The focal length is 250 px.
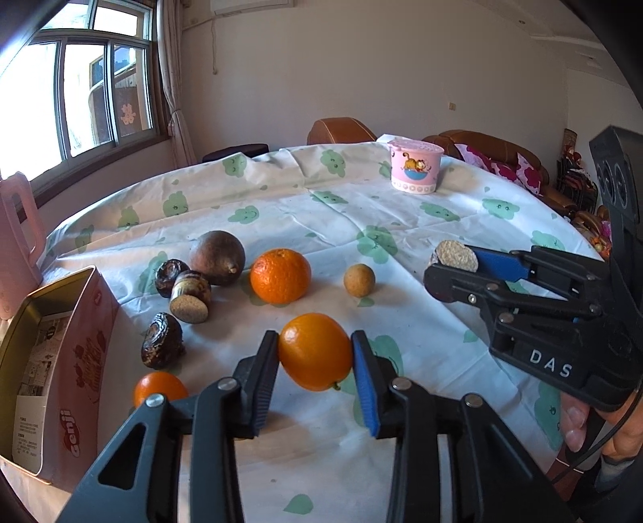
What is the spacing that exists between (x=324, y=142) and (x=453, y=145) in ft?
4.890

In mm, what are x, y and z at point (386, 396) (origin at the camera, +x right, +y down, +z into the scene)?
(24, 41, 73)

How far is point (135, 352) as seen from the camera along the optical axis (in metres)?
0.149

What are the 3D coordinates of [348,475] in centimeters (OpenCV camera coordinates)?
(1.7, 9.8, 9.1)

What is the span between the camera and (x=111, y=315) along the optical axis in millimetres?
171

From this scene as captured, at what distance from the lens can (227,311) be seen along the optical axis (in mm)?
184

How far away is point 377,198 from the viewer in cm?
35.7

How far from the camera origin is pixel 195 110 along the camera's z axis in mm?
1837

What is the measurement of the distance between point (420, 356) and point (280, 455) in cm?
10.4

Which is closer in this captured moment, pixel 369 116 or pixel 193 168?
pixel 193 168

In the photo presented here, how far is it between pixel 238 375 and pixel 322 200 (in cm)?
30.5

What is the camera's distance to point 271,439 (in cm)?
10.8

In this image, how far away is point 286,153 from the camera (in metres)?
0.411

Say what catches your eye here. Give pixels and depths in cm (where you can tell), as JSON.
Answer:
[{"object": "open pink tin box", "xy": [52, 362]}, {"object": "smooth round orange", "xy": [316, 351], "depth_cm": 10.3}]

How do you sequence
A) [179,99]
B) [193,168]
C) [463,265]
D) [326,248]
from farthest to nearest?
[179,99] → [193,168] → [326,248] → [463,265]

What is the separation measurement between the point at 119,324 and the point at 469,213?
0.469 m

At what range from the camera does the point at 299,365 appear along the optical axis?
0.338ft

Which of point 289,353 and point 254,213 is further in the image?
point 254,213
